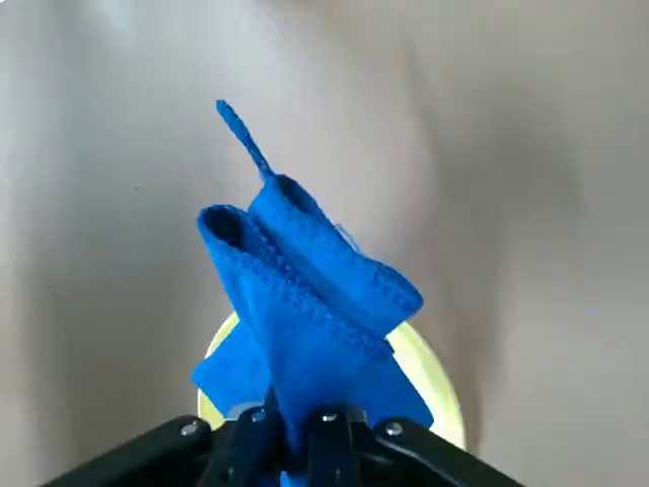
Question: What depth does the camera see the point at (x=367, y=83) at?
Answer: It's about 255mm away.

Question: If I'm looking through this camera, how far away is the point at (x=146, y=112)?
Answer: 325mm.

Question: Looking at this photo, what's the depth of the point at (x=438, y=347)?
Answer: Around 237mm.

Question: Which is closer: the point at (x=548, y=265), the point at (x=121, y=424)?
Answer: the point at (x=548, y=265)

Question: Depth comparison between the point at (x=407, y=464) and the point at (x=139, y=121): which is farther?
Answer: That would be the point at (x=139, y=121).

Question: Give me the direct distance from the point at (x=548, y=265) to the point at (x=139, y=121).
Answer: Close to 323mm.

